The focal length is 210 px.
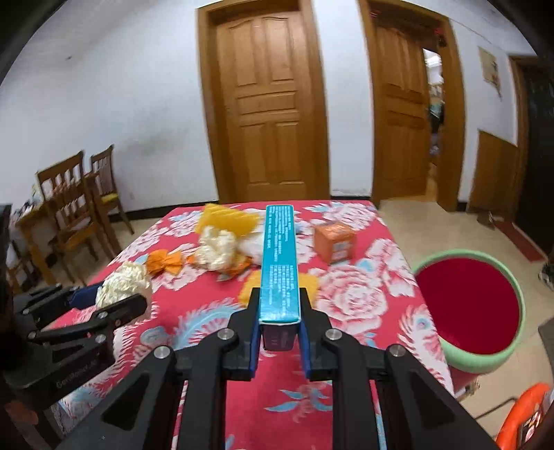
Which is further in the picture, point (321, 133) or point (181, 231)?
point (321, 133)

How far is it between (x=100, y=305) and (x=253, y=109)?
1.867 metres

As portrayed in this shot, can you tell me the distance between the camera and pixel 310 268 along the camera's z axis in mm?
292

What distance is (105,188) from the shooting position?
150.4 centimetres

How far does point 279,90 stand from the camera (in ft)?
4.783

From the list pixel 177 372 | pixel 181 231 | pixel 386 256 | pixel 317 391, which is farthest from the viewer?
pixel 181 231

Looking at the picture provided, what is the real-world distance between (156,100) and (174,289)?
6.414ft

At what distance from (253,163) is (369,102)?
113.3 cm

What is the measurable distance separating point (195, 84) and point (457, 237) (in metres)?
2.410

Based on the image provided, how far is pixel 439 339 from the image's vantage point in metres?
0.166

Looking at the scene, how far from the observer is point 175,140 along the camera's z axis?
157.0 centimetres

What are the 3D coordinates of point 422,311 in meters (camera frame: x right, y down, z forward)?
(0.168, 0.082, 0.194)

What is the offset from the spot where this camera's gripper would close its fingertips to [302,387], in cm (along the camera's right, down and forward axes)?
(2.0, 8.9, 2.0)

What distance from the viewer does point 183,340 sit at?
19.7 centimetres

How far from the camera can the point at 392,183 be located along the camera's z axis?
1804 millimetres

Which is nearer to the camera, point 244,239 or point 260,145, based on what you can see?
point 244,239

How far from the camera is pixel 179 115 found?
1444mm

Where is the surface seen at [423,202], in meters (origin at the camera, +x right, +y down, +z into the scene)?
(1.488, -0.388, 1.775)

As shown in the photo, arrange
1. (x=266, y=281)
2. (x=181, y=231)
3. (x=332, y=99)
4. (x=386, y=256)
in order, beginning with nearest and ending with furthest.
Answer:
(x=266, y=281) < (x=386, y=256) < (x=181, y=231) < (x=332, y=99)

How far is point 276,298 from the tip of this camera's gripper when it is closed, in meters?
0.034

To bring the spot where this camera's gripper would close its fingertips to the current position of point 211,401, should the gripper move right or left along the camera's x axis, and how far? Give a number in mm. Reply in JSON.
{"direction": "left", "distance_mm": 20}

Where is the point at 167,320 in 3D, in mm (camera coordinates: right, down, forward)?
(-135, 98, 223)

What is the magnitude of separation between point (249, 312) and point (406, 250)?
1.364 m

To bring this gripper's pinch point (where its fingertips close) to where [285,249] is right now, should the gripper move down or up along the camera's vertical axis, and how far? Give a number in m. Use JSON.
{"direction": "up", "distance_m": 0.032}

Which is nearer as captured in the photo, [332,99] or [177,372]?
[177,372]

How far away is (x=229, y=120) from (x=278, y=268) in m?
1.922

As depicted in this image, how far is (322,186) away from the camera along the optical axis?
1.662 metres
